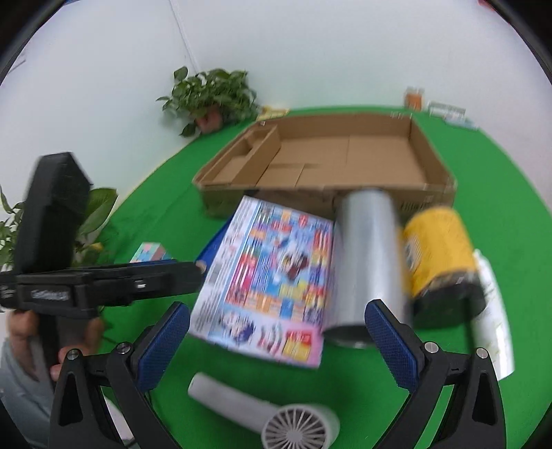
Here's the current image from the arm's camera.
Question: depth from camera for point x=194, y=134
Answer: 100.6 cm.

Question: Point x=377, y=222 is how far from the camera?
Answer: 21.7 cm.

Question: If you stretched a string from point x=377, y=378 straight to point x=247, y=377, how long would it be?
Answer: 14.8 cm.

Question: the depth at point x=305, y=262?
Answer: 26.0 cm.

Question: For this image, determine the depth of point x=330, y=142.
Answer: 52.0 cm.

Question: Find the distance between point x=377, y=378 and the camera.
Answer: 17.4 cm.

